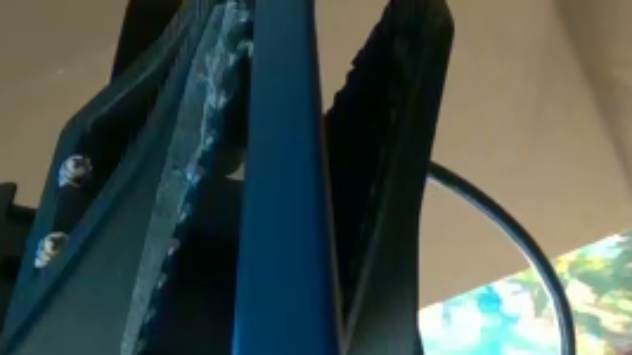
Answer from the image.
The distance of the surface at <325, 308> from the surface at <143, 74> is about 0.09 meters.
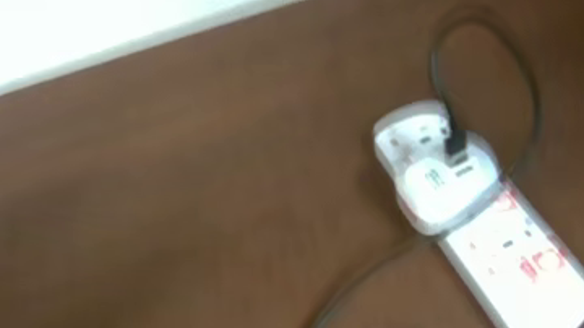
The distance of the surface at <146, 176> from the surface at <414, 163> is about 0.25 meters.
